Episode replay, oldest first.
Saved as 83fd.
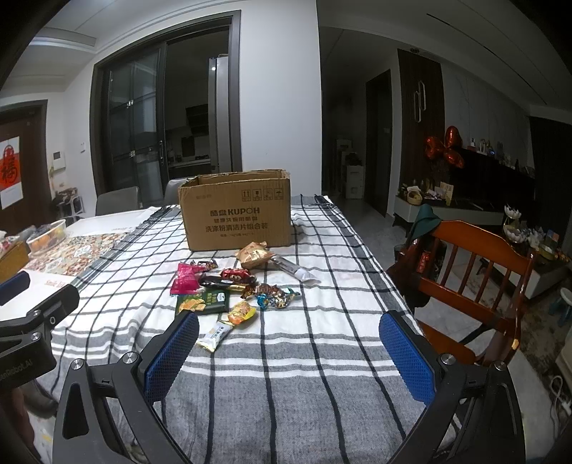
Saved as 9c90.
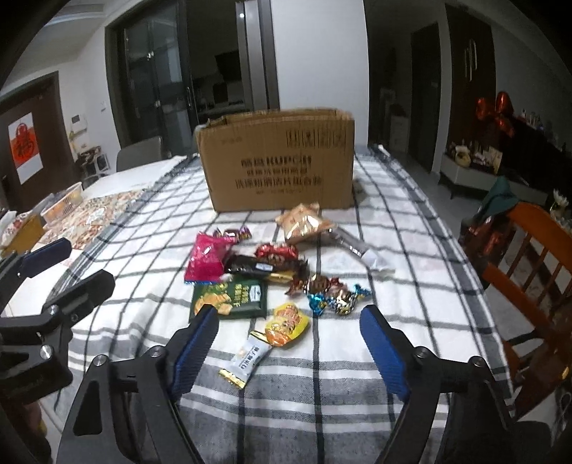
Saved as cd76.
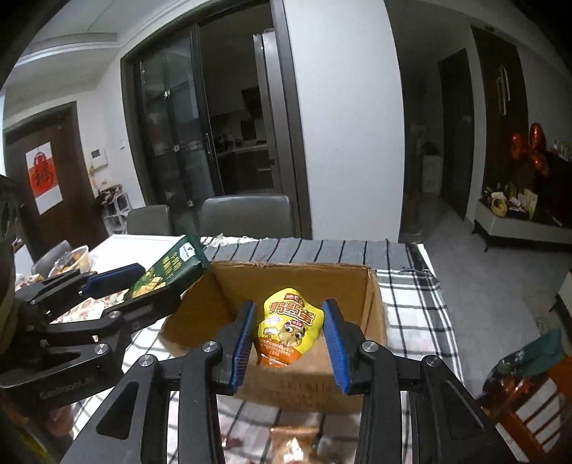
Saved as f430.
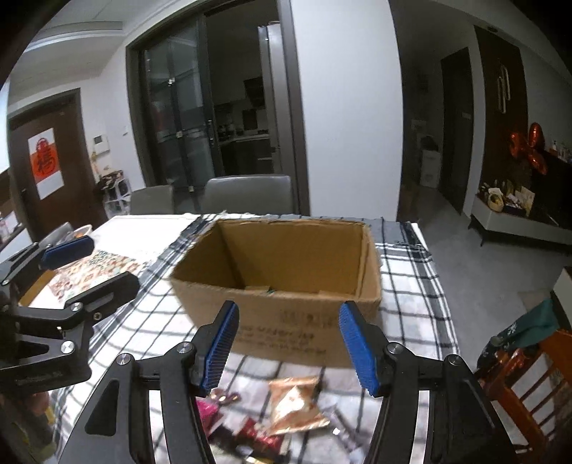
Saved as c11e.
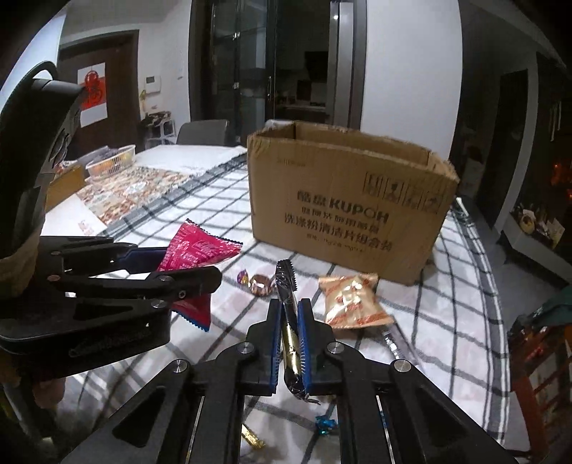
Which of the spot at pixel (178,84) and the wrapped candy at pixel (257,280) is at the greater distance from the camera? The spot at pixel (178,84).
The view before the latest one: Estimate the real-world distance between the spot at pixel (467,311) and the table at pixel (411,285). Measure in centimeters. 116.9 cm.
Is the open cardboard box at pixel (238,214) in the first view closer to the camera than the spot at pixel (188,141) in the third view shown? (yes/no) Yes.
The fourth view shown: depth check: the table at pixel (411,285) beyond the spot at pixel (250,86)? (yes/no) No.
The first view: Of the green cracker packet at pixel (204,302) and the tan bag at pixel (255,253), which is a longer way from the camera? The tan bag.
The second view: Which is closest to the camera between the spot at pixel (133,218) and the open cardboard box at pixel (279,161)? The open cardboard box at pixel (279,161).
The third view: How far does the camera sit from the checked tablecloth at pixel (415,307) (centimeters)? 36.4 cm.
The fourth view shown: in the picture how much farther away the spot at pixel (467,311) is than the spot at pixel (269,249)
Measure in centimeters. 68.0 cm.
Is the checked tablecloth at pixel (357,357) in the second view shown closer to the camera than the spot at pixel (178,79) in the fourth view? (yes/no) Yes.
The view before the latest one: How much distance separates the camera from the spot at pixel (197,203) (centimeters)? 186.4 cm.
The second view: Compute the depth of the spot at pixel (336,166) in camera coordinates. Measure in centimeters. 30.0 cm.
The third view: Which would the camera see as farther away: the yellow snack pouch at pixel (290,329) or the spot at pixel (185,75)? The spot at pixel (185,75).
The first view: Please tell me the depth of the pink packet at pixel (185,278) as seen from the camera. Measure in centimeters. 33.4 cm.
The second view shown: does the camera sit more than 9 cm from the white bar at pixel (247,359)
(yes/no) Yes.
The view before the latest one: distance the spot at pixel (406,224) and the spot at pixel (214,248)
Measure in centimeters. 51.6 cm.
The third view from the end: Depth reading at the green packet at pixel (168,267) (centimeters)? 13.9 cm.
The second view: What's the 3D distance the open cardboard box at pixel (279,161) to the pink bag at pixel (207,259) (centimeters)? 16.9 cm.
